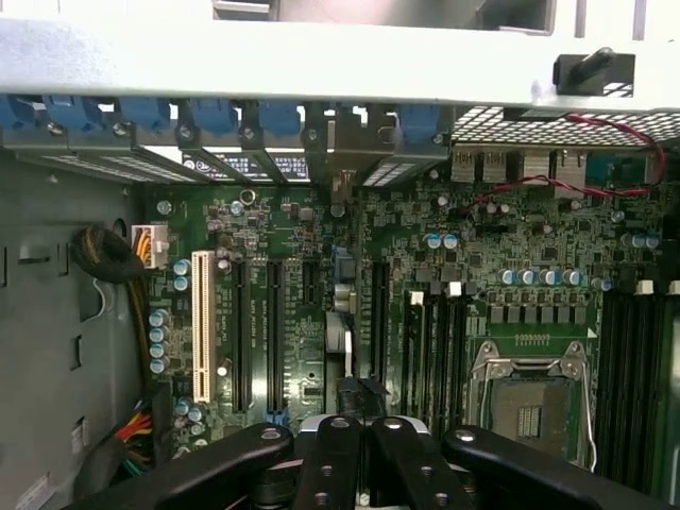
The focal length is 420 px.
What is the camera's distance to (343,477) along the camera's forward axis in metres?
0.08

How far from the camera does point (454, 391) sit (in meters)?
0.25

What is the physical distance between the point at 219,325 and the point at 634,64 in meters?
0.22

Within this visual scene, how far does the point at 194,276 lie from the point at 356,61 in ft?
0.56

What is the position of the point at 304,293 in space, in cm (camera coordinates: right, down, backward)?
(-2.0, 2.0, -24.5)

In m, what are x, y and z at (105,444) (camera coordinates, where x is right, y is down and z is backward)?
(-0.111, 0.088, -0.196)

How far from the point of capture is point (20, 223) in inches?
5.92

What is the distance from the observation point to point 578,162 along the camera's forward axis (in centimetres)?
21.9

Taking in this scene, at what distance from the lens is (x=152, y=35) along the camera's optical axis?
0.09 m

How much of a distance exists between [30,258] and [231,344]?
0.12 metres

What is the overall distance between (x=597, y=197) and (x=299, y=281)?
18.7 cm

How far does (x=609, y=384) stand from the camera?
0.844 ft

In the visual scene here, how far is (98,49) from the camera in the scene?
0.298ft

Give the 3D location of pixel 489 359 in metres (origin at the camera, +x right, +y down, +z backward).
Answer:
(0.091, 0.061, -0.254)

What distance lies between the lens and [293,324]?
0.25 metres

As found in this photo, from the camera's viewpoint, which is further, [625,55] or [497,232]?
[497,232]

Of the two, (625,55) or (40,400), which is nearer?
(625,55)

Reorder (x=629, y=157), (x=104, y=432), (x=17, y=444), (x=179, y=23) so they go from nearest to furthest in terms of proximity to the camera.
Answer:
(x=179, y=23), (x=17, y=444), (x=104, y=432), (x=629, y=157)

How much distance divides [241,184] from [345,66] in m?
0.16

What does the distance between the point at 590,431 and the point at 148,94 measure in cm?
29.4

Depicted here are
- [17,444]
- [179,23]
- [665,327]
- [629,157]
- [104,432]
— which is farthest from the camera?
[665,327]

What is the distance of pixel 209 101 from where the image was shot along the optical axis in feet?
0.39
